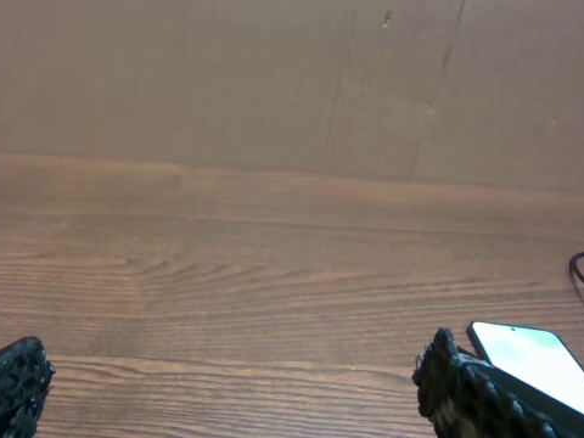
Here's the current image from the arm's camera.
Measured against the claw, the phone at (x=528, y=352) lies right.
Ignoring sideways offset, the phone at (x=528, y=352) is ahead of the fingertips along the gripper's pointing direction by 0.17 m.
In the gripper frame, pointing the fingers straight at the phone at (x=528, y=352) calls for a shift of 0.24 m right and 0.17 m down.
